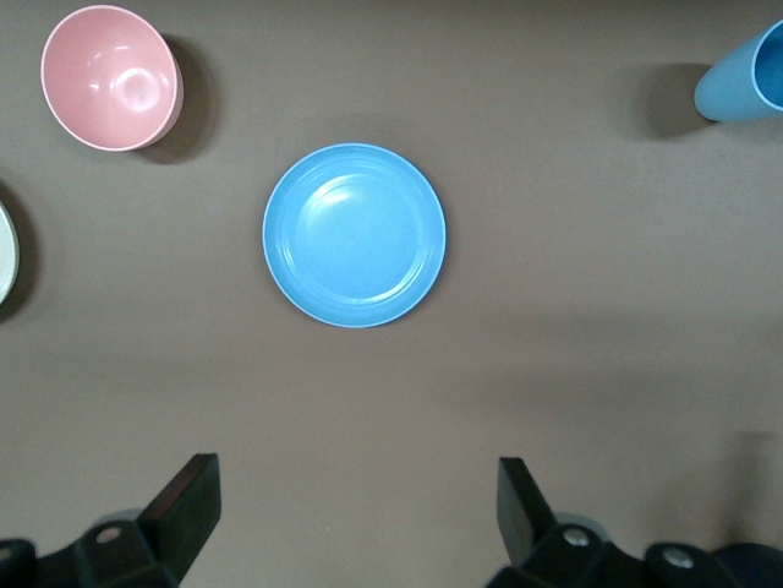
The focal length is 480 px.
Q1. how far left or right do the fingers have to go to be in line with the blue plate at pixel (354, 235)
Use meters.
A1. left 0.031 meters

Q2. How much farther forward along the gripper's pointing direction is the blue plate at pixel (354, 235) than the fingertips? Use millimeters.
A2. roughly 378 millimeters

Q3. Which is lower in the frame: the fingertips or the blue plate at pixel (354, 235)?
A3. the fingertips

